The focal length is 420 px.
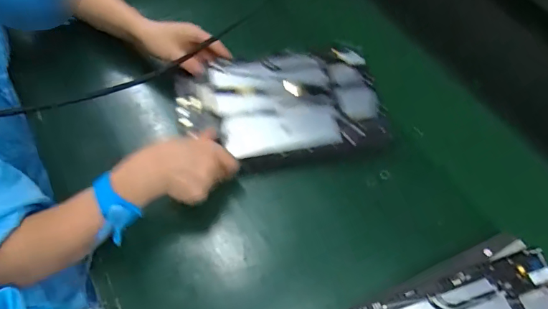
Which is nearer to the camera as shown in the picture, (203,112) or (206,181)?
(206,181)

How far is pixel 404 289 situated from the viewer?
40.2 centimetres

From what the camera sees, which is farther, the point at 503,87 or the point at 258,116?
the point at 503,87

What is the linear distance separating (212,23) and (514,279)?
3.028 feet

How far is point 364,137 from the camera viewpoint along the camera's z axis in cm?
49.1

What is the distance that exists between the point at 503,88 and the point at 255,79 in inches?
29.54

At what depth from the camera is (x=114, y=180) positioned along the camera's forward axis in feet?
1.341

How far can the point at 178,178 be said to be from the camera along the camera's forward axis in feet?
1.394

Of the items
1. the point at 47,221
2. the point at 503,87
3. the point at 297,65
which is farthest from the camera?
the point at 503,87

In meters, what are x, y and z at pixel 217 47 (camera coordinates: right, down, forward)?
(-0.070, -0.132, 0.527)

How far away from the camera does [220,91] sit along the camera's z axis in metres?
0.533

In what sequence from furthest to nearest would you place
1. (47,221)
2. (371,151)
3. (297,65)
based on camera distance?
(297,65), (371,151), (47,221)

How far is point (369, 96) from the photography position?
0.527 metres

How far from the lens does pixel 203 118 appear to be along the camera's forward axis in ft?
1.638

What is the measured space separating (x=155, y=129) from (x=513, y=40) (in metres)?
0.914

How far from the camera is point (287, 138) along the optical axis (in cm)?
48.8

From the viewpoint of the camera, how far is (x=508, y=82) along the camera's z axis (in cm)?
102.1

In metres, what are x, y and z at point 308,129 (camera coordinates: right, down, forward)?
(0.041, -0.029, 0.494)

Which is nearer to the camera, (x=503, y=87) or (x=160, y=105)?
(x=160, y=105)

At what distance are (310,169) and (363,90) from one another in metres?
0.127

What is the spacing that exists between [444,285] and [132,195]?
31.4 centimetres

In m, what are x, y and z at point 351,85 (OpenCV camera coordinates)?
(0.099, -0.089, 0.543)

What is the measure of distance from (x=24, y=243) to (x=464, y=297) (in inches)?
16.11
